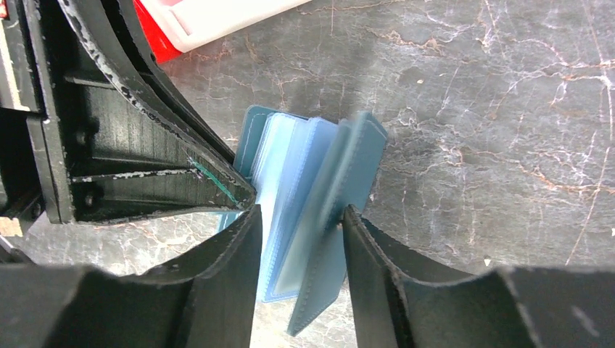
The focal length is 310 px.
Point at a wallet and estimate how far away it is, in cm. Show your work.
Location: (306, 159)
Opposite edges: (263, 301), (319, 118)
Size in pixels = √((319 - 263)² + (301 - 118)²) = 191 px
True size ≈ 9.4 cm
Depth = focal length × true size / size in pixels = 310 × 9.4 / 191 = 15.3 cm
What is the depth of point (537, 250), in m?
0.163
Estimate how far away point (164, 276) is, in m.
0.066
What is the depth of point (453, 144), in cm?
17.9
